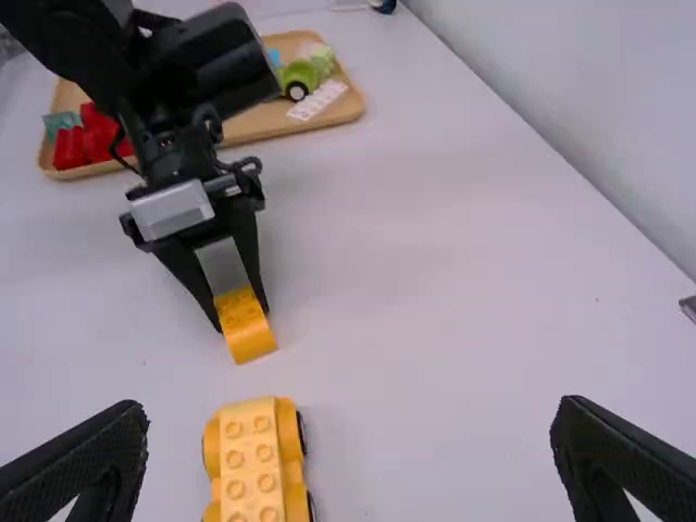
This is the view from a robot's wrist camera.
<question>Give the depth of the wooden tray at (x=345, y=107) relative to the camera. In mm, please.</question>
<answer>535 millimetres</answer>
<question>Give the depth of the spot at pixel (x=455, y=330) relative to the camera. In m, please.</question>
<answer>0.327 metres</answer>
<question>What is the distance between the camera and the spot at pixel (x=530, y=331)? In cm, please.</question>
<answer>32.4 centimetres</answer>
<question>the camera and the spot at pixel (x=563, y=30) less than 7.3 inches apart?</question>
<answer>no</answer>
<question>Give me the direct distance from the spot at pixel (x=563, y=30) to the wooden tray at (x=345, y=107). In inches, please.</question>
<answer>10.1 inches</answer>
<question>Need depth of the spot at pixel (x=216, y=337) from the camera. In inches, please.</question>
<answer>12.9 inches</answer>
